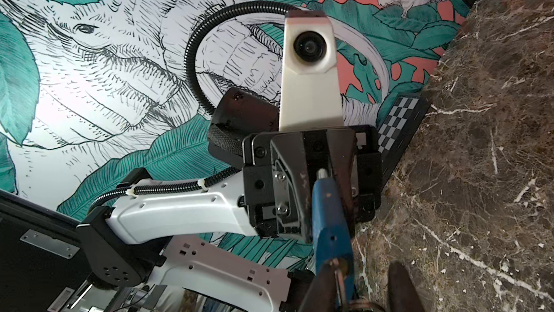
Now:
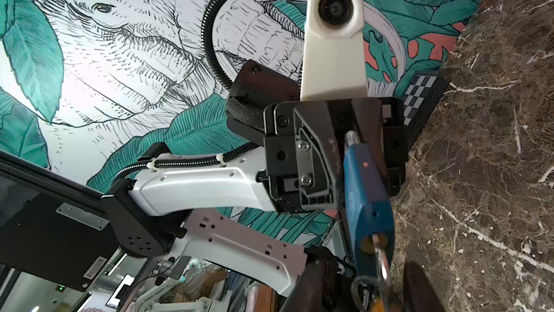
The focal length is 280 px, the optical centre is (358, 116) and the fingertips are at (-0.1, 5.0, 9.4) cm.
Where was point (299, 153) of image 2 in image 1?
[276, 182]
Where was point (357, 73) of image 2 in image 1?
[333, 105]
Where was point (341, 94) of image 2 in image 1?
[317, 125]
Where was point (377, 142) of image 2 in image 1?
[347, 172]
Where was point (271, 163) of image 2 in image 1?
[250, 193]
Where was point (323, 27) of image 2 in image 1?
[298, 64]
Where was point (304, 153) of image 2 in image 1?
[281, 182]
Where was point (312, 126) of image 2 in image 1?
[286, 158]
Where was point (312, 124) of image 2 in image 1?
[286, 157]
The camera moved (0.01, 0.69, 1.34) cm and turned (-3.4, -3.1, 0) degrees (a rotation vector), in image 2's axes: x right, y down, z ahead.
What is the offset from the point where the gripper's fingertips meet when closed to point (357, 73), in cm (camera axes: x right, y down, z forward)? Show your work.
Same point in image 1: (333, 105)
Lens distortion: small, but non-square pixels can throw off triangulation
Estimated depth ≈ 19.7 cm
Right of the camera ≈ 0.0 cm
Down from the camera ≈ -2.8 cm
Offset = (right, down, depth) - fingertips = (0.0, -2.8, 19.7) - (-0.1, 5.0, 9.4) = (0.1, -7.8, 10.3) cm
Between the fingers? no
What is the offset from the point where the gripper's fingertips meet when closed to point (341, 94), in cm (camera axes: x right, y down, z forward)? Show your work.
Same point in image 1: (317, 125)
Lens distortion: small, but non-square pixels can throw off triangulation
Estimated depth ≈ 20.1 cm
Right of the camera = (x - centre x) × depth / focal length = (341 - 358) × 20.1 / 280 = -1.2 cm
Down from the camera = (y - centre y) × depth / focal length = (94 - 116) × 20.1 / 280 = -1.6 cm
Offset = (right, down, depth) - fingertips = (-1.2, -1.6, 20.1) - (-0.1, 5.0, 9.4) = (-1.1, -6.6, 10.7) cm
Between the fingers? no
